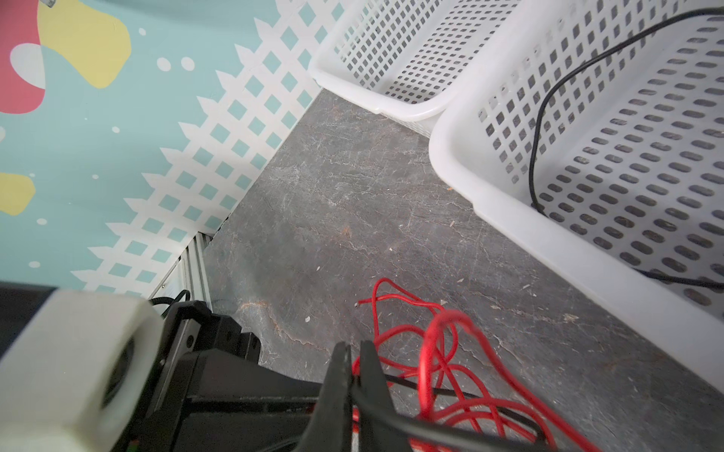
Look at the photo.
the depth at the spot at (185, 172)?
53.9 centimeters
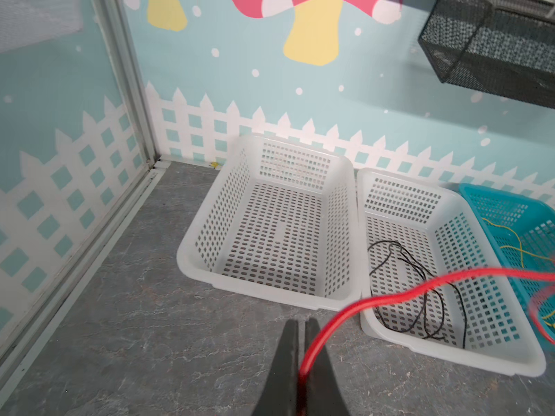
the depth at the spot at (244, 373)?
33.9 centimeters
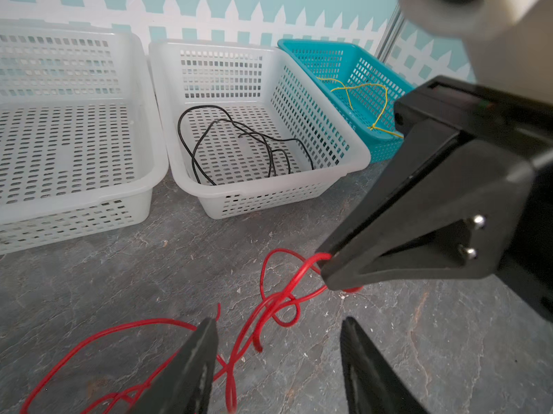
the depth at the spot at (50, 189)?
30.3 centimeters
